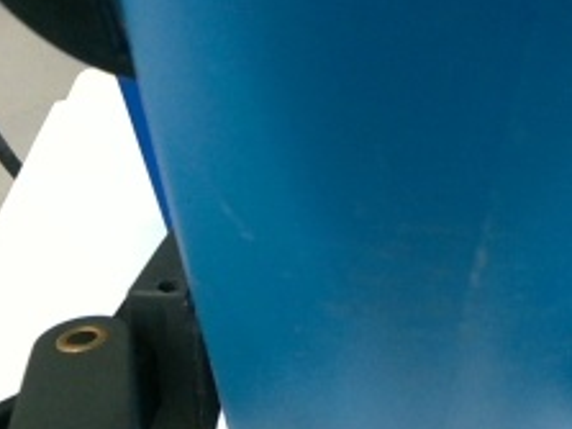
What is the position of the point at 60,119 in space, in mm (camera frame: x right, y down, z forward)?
(-176, -75, 448)

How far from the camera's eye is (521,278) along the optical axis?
4.6 cm

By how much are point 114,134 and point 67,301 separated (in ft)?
0.510

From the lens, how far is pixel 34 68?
5.870 feet

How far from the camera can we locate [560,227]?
43mm

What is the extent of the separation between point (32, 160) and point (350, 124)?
0.425m

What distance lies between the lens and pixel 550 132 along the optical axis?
0.122 ft

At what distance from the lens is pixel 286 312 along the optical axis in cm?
5.4

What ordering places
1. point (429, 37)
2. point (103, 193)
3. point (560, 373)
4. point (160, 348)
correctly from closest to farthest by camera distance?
point (429, 37)
point (560, 373)
point (160, 348)
point (103, 193)

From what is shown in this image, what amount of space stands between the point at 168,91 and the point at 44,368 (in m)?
0.040

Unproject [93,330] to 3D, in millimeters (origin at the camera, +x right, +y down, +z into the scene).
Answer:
(-25, 15, 75)

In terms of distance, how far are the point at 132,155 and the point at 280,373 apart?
0.370 m

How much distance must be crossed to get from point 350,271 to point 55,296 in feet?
1.021

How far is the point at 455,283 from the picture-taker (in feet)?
0.155

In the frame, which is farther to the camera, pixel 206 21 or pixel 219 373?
pixel 219 373

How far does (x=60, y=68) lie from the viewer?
1.779 m

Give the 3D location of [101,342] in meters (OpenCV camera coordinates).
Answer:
(-0.023, 0.016, 0.072)

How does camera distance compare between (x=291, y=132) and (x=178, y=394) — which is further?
(x=178, y=394)

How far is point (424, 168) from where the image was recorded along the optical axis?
4.0cm

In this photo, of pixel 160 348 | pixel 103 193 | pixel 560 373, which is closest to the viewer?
pixel 560 373

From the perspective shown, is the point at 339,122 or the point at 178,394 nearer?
the point at 339,122

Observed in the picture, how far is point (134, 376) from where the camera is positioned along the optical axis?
0.066 m
